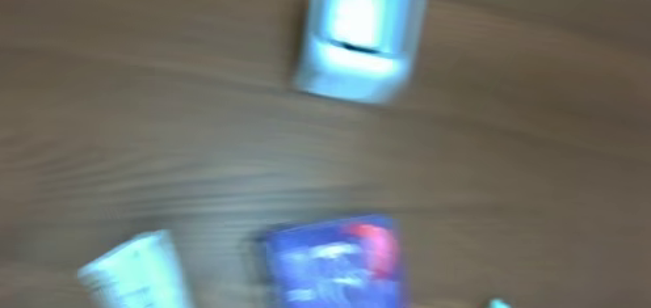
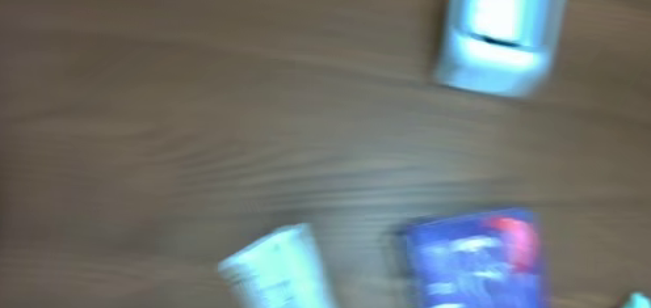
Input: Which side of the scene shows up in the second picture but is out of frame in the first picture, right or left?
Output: Left.
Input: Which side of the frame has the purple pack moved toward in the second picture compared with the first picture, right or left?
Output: Right.
